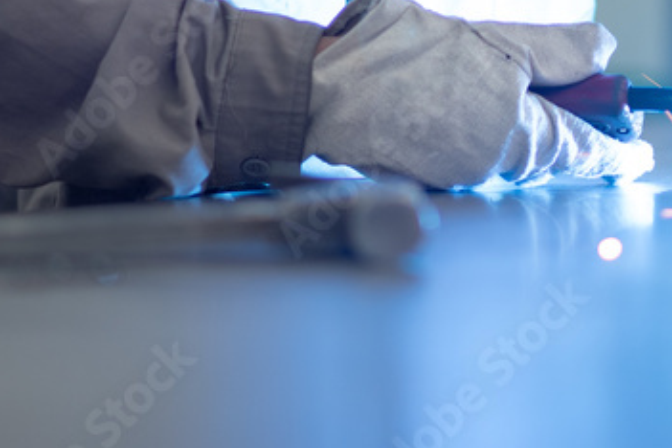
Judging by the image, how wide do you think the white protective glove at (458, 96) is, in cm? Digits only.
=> 10.8
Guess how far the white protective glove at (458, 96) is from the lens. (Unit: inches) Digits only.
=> 53.2
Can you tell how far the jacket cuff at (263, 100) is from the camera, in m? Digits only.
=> 1.362
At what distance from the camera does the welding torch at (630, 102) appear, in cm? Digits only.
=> 146.9
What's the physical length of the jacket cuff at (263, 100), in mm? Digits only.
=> 112
